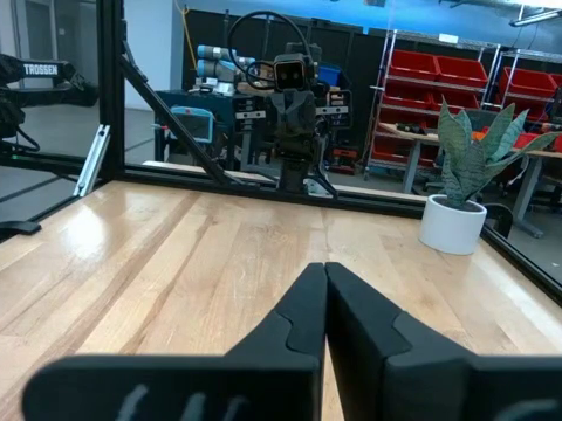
The surface at column 146, row 172 lies at a distance from the surface at column 405, row 174 of about 300.6 centimetres.
The distance from the camera to the surface at column 405, row 174 minus the distance to the surface at column 84, row 405 comes out to 337.1 centimetres.
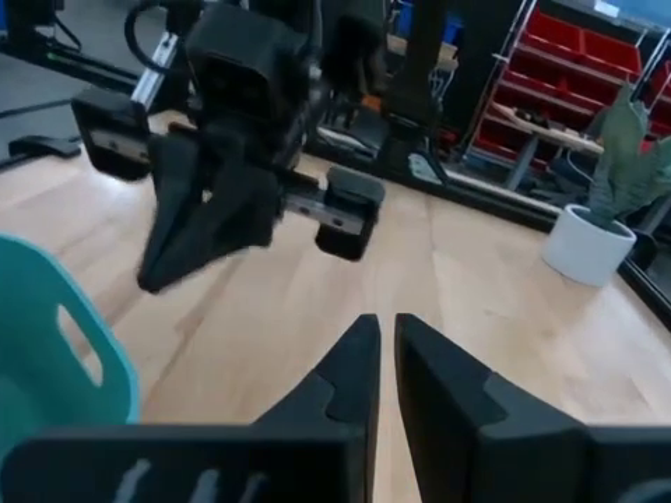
The surface at column 228, row 130 lies at a distance from the surface at column 548, row 116 of about 377.9 centimetres.
The distance from the camera to the surface at column 572, row 127 minus the distance to the surface at column 16, row 31 comes out to 282.6 centimetres.
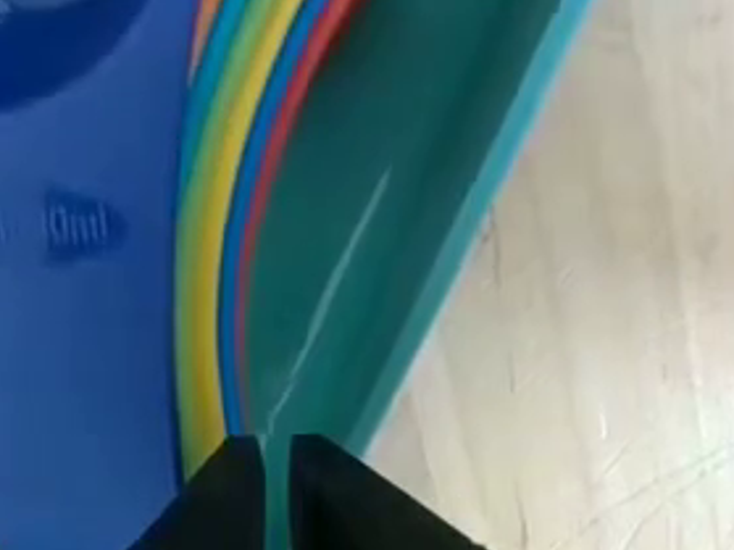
The surface at column 572, row 143 lies at a distance from the surface at column 361, row 214 of about 3.5 centimetres.
The distance from the camera to the surface at column 572, row 143 minus the distance to the surface at column 232, row 451 comes out to 5.3 centimetres.
